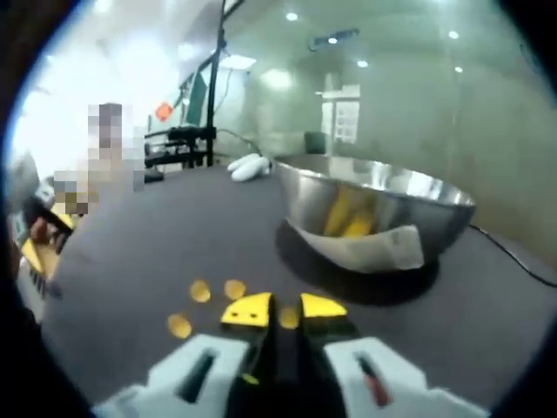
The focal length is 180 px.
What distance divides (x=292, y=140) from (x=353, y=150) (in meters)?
0.294

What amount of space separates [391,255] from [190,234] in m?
0.207

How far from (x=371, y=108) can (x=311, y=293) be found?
523 mm

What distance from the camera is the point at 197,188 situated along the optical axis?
38.0 centimetres

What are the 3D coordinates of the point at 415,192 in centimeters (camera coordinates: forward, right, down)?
(18.3, 15.9, -2.3)

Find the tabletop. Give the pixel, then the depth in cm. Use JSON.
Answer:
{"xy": [130, 252], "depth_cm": 14.7}

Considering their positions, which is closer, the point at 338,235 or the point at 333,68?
the point at 338,235

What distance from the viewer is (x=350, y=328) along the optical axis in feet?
0.212

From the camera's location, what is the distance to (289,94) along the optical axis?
2.174 feet

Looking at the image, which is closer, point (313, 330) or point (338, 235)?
point (313, 330)

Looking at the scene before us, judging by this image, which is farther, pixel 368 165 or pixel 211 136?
pixel 211 136

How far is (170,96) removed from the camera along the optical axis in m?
2.315

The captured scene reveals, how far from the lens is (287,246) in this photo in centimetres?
19.5

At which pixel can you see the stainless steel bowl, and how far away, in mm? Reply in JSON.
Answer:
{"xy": [374, 209], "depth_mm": 80}

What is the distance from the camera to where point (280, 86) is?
683 mm

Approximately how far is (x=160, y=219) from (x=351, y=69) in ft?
2.097

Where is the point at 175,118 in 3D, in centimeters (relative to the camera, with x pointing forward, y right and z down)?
(271.6, -212.5, -176.7)

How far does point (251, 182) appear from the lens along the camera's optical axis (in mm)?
444

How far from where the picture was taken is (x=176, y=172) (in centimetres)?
56.0

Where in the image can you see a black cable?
(513,257)
